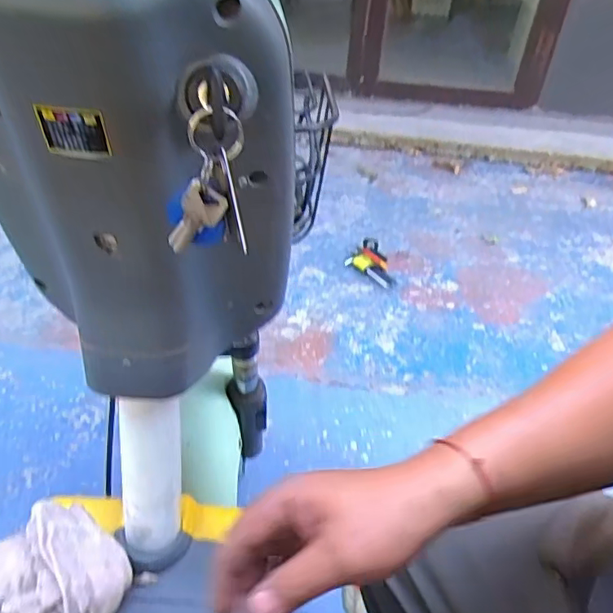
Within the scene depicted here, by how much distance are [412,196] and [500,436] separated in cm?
151.2

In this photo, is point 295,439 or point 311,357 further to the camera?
point 311,357

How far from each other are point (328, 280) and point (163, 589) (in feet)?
3.323

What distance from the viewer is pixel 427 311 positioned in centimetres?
135.3

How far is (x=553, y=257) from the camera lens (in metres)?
1.579

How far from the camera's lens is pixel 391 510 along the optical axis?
328mm

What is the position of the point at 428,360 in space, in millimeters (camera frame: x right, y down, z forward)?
(270, 120, 1202)

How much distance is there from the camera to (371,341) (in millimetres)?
1245

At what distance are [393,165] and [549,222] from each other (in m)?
0.589

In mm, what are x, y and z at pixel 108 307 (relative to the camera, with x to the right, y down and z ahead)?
(-134, 1, 365)

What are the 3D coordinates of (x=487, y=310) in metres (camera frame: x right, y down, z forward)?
(0.457, 0.009, 1.367)

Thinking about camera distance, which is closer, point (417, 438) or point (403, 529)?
point (403, 529)

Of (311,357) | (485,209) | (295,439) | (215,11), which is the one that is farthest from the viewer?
(485,209)

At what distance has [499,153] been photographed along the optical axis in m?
2.105

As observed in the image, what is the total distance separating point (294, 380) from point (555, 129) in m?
1.730

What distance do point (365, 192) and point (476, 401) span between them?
0.924 metres

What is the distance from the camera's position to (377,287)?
1.408m

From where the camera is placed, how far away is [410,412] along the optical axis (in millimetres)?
1080

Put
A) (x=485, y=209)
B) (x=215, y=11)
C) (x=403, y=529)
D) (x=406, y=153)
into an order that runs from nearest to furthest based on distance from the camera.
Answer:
1. (x=215, y=11)
2. (x=403, y=529)
3. (x=485, y=209)
4. (x=406, y=153)

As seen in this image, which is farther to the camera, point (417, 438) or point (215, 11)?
point (417, 438)

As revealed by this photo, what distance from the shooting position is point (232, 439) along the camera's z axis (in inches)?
25.67

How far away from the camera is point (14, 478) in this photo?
0.908 metres

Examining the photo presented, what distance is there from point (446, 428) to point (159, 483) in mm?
720
